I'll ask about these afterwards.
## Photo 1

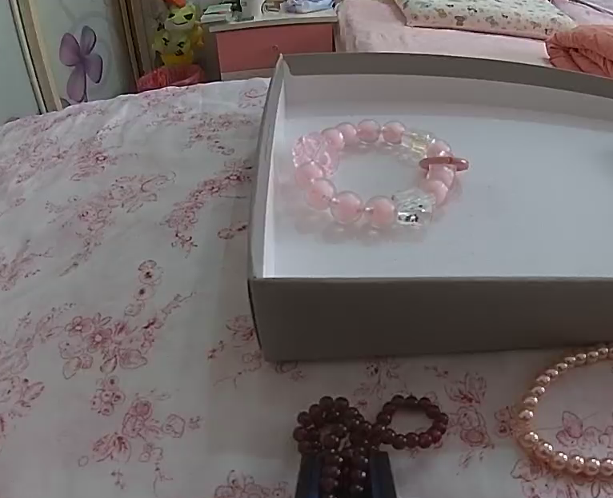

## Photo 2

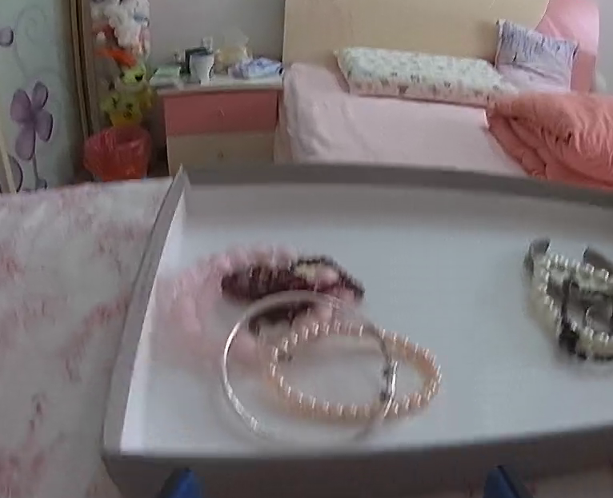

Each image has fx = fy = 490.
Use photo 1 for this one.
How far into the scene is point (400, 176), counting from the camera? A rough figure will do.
It's 23cm away.
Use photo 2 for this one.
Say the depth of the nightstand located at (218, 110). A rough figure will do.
The nightstand located at (218, 110) sits about 182cm away.
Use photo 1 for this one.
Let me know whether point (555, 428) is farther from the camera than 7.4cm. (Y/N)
Y
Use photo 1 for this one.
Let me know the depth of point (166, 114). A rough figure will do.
Maybe 32cm.
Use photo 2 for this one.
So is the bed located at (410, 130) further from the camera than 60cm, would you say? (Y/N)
Y
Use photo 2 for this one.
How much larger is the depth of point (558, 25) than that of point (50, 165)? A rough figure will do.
Depth difference is 26cm.
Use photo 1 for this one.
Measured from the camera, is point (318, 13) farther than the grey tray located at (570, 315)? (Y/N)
Y
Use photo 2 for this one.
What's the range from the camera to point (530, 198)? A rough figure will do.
Roughly 33cm from the viewpoint.
